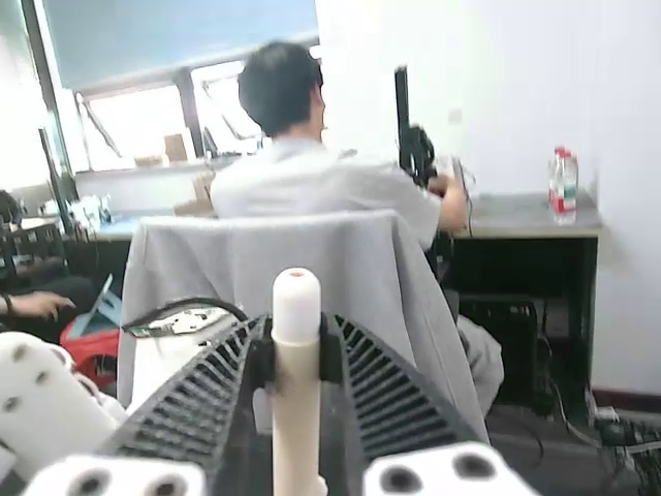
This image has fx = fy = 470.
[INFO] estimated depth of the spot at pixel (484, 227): 1.42 meters
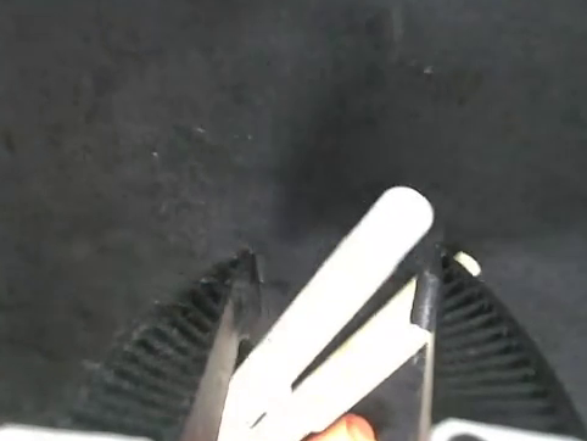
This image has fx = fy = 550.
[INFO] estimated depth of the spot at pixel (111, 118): 0.12 meters
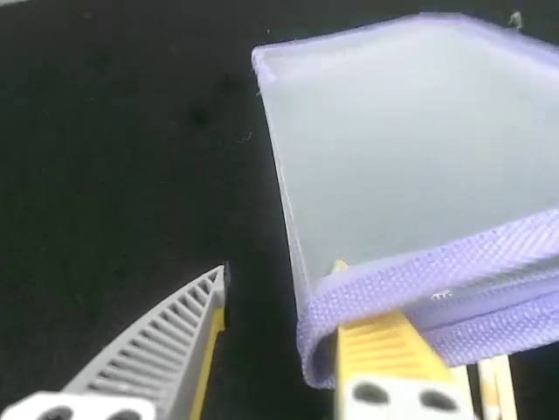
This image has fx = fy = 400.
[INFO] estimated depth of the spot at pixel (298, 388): 0.18 meters
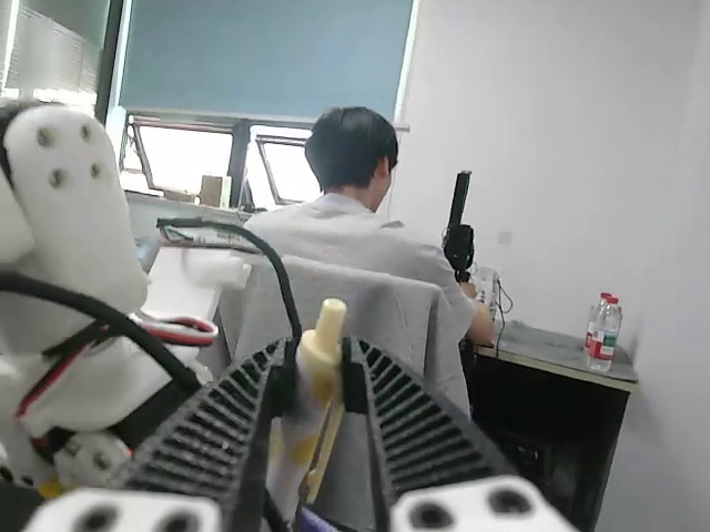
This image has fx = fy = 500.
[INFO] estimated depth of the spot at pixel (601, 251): 1.58 meters
